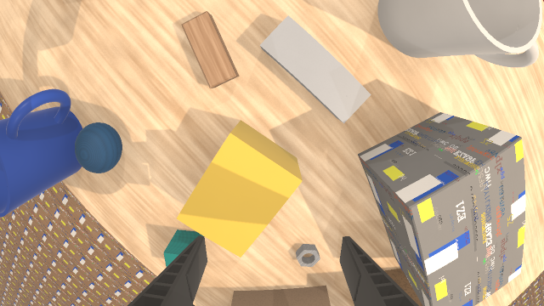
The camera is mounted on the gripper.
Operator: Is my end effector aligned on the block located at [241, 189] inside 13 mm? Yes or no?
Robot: No.
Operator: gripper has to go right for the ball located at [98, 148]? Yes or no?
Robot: No.
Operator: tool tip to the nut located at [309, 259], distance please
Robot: Roughly 110 mm.
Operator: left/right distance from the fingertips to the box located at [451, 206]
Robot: Right 96 mm.
